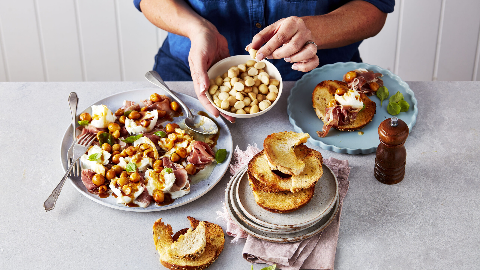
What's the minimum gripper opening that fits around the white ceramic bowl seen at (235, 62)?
13.7 cm

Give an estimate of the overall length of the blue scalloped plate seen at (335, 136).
23.3 cm

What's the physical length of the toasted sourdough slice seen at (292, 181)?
9.8 cm

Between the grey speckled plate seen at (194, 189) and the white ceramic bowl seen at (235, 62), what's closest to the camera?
the grey speckled plate

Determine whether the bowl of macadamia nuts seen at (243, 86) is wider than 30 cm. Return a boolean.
false

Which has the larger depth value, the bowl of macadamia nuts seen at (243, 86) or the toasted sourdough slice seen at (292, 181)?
the bowl of macadamia nuts

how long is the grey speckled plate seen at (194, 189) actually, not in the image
28.5 cm

